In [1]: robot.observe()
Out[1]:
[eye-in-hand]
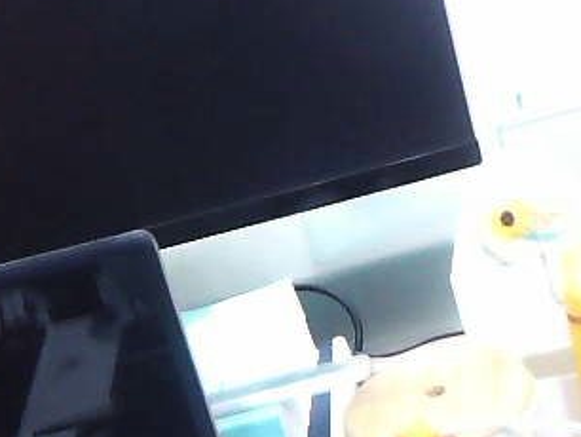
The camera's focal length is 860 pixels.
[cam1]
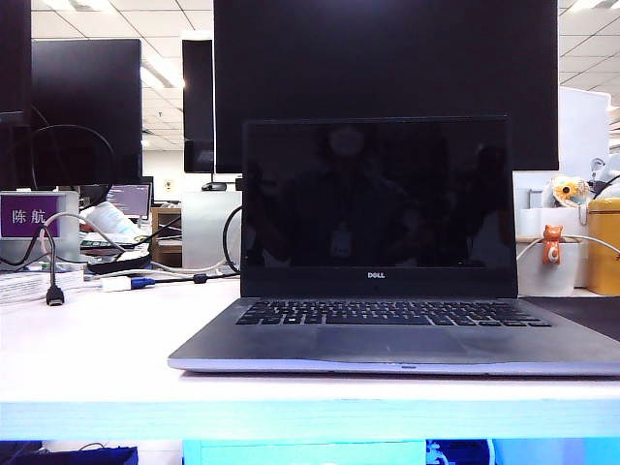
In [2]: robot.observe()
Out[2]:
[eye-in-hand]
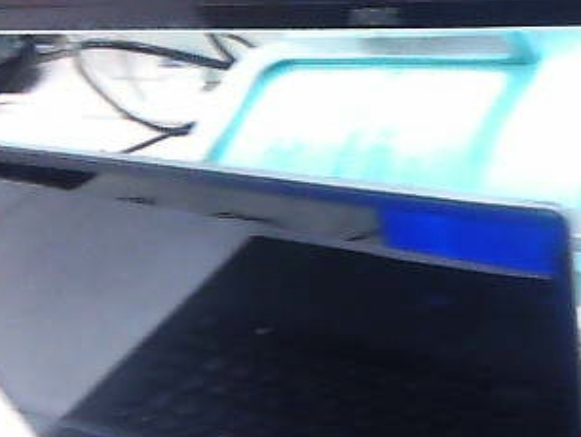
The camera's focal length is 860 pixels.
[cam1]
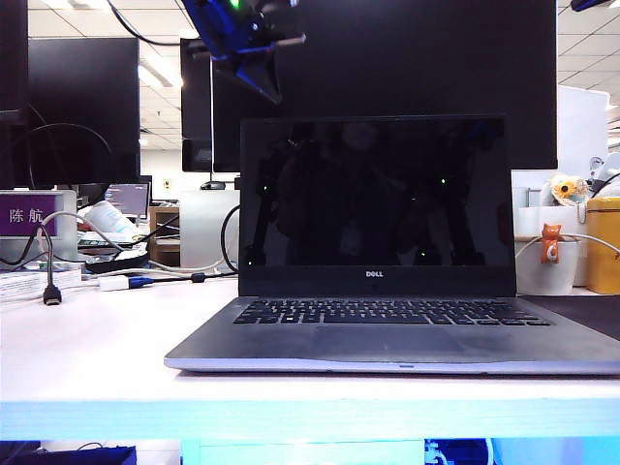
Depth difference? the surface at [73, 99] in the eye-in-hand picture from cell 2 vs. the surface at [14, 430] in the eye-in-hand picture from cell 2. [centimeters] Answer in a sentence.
That's about 23.9 centimetres.
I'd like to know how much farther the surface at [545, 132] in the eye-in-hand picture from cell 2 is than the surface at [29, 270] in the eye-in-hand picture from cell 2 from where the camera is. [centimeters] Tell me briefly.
8.8 centimetres farther.
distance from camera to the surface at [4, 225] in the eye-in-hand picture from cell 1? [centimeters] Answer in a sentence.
The surface at [4, 225] in the eye-in-hand picture from cell 1 sits about 48.7 centimetres away.
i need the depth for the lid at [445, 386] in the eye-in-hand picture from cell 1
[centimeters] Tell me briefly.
45.5 centimetres or so.
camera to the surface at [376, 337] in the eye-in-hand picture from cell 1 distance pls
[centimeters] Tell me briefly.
Depth: 69.5 centimetres.
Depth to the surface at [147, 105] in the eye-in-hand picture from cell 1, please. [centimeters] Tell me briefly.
Around 46.7 centimetres.
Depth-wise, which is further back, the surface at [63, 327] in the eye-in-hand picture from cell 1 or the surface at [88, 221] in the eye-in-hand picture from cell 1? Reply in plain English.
Probably the surface at [88, 221] in the eye-in-hand picture from cell 1.
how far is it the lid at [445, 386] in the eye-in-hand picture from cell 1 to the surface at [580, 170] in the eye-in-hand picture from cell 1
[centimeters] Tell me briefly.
Approximately 27.7 centimetres.
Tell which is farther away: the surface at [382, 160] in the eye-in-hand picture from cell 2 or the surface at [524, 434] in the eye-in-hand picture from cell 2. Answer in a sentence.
That would be the surface at [382, 160] in the eye-in-hand picture from cell 2.
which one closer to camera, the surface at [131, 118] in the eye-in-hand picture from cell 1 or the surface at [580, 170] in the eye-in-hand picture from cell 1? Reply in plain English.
Closer: the surface at [131, 118] in the eye-in-hand picture from cell 1
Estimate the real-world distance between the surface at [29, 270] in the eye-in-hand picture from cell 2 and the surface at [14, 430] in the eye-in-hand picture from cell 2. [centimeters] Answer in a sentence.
I get 23.7 centimetres.
